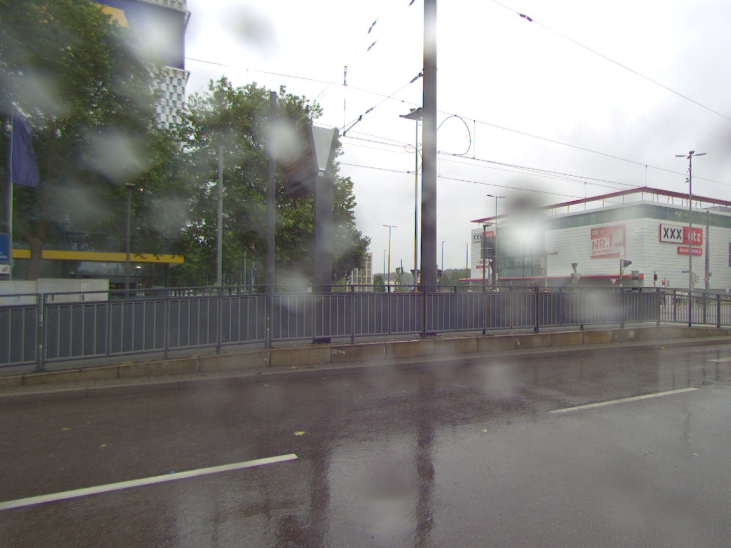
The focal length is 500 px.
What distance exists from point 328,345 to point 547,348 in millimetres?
4541

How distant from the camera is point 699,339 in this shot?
39.5 feet

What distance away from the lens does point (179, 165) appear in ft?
127

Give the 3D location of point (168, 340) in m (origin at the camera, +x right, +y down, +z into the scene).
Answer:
(-2.75, 0.91, 7.38)

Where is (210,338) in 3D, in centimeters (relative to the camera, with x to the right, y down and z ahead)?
(-226, 92, 764)

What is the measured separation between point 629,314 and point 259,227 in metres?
30.6

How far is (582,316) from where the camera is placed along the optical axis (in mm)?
11092

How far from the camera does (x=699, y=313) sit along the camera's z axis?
43.3ft

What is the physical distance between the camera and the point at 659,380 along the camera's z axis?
40.5 ft

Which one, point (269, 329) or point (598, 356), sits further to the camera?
point (598, 356)

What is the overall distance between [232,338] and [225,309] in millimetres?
435

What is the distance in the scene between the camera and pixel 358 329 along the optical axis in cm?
859

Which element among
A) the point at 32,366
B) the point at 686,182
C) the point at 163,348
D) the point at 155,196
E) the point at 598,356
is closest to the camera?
the point at 32,366

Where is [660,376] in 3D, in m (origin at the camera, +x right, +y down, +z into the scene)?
(7.62, 2.55, 12.23)

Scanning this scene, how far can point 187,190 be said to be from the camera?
3358 centimetres

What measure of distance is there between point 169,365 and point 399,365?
135 inches

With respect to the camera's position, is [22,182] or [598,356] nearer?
[598,356]

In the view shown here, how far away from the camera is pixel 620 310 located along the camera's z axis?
38.1ft

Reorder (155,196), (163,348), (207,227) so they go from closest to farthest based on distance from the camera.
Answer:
1. (163,348)
2. (155,196)
3. (207,227)

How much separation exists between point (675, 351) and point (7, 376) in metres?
13.8

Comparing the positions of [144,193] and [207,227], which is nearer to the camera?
[144,193]

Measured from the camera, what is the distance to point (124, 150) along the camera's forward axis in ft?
107

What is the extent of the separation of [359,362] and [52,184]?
36342 mm
